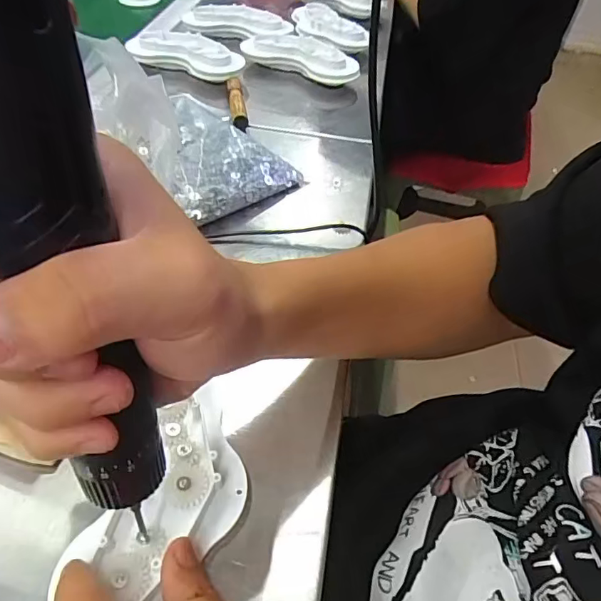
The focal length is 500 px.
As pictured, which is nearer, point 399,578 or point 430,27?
point 399,578

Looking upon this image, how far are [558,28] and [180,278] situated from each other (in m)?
1.05

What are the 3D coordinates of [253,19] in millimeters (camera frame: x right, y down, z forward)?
(-64, -381, 682)

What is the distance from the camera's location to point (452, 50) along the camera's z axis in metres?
0.87

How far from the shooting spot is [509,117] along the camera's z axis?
98.7 centimetres

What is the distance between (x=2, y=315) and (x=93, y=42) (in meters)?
0.32

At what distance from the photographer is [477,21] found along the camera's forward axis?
33.54 inches

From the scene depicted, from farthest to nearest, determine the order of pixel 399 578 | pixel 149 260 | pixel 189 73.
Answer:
1. pixel 189 73
2. pixel 399 578
3. pixel 149 260

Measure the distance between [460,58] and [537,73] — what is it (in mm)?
173

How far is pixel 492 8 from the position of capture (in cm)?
84.2

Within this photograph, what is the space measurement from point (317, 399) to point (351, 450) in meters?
0.09

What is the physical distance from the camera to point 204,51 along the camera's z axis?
0.60 m

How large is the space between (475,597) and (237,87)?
520 millimetres

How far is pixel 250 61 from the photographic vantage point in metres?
0.63

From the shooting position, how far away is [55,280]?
0.12m

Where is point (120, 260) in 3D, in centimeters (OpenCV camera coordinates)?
(-4.7, -1.0, 12.9)

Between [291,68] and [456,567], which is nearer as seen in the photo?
[456,567]

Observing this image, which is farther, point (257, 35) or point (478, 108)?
point (478, 108)

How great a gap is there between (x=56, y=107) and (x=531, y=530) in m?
0.28

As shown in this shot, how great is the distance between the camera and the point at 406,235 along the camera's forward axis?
0.34 metres

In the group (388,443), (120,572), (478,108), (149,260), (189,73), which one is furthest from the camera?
(478,108)

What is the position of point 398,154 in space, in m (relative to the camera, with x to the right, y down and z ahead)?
(0.192, -0.286, 0.989)

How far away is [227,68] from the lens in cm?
58.8
